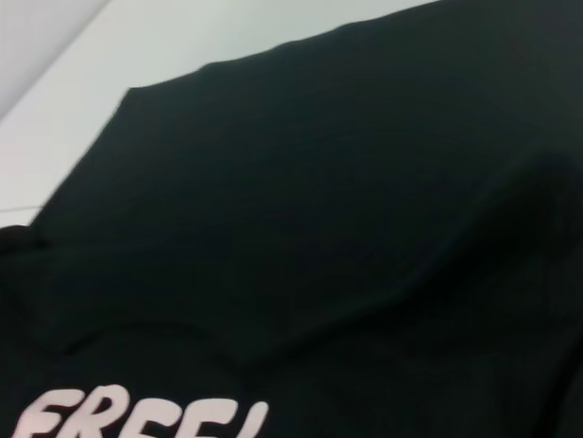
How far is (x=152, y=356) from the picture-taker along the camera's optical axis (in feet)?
1.200

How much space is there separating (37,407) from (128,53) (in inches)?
22.15

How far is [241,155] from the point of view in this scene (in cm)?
48.5

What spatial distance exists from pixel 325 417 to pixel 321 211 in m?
0.147

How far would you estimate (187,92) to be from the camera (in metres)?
0.628

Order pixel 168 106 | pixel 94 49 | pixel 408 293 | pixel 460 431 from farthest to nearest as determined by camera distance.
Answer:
pixel 94 49, pixel 168 106, pixel 408 293, pixel 460 431

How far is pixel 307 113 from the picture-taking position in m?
0.481

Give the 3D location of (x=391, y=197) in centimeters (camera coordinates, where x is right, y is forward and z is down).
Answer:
(6.4, 36.5, -1.4)

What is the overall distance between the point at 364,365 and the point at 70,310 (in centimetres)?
25.5

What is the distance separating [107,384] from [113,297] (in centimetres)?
8.0

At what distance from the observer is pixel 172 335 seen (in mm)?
371

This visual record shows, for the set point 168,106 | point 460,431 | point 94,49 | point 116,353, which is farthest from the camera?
point 94,49

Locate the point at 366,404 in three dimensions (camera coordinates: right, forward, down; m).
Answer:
(0.036, 0.278, 0.090)

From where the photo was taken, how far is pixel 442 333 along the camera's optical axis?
286mm

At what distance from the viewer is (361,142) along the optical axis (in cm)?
42.1

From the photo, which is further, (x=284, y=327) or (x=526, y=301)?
(x=284, y=327)

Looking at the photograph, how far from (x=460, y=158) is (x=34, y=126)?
2.073ft

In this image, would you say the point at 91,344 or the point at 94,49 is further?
the point at 94,49

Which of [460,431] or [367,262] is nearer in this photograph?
[460,431]

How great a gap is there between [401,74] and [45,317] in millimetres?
338

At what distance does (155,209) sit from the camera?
491 mm

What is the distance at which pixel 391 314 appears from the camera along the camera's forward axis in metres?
0.304

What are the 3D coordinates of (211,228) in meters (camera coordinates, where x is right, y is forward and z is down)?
(-0.061, 0.435, 0.007)
